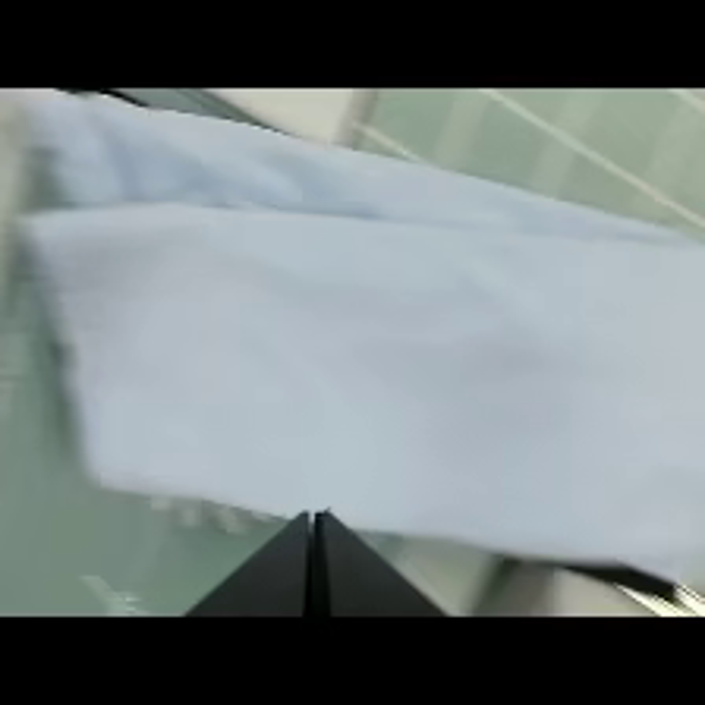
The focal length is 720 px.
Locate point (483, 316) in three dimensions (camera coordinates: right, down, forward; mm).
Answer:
(98, -42, 399)

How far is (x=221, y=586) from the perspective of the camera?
14.4 cm

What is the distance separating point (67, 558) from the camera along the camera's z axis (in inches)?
19.46

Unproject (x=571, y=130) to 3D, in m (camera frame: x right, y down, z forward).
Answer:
(0.153, -0.151, 0.417)

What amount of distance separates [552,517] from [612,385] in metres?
0.083

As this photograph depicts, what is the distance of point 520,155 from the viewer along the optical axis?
0.422 metres

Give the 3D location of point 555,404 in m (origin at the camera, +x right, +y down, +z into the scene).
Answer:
(0.142, 0.007, 0.410)

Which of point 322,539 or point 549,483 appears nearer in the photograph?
point 322,539

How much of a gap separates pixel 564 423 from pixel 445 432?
0.223ft

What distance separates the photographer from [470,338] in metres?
0.402

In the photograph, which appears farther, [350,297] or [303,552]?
[350,297]

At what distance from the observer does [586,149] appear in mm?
418

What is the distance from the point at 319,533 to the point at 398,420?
24.2 centimetres

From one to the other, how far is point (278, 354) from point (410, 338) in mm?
75

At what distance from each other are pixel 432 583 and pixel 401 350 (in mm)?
162

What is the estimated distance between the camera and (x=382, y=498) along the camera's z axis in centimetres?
42.1

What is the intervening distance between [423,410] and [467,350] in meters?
0.042

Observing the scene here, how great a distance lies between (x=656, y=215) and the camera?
0.421 meters

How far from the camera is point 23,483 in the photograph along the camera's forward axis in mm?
484

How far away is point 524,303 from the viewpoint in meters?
0.398
